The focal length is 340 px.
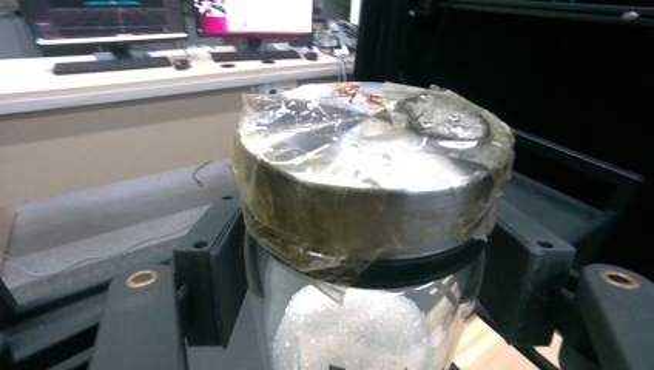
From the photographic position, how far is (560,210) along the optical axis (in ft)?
2.93

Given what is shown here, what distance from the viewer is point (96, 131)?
125.4cm

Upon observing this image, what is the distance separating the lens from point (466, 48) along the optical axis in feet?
3.95

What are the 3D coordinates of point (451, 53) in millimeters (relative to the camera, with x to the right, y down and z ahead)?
(467, -498, 1254)

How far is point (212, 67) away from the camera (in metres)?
1.50

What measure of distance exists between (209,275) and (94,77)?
160.4cm

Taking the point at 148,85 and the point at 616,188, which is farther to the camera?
the point at 148,85

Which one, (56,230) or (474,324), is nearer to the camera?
(474,324)

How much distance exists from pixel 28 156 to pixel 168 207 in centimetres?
65.9

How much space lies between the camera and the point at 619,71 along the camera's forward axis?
83.8 centimetres

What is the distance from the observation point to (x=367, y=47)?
4.299ft

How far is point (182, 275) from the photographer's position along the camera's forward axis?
0.07 meters

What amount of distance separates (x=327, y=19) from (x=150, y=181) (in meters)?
1.40

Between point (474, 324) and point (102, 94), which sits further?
point (102, 94)

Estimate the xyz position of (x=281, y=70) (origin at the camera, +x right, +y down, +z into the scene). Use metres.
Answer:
(-0.213, -0.541, 1.568)

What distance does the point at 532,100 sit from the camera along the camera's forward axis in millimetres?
1048

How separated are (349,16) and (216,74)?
3.356 feet

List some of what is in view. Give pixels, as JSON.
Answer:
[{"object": "jar", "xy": [370, 232]}]
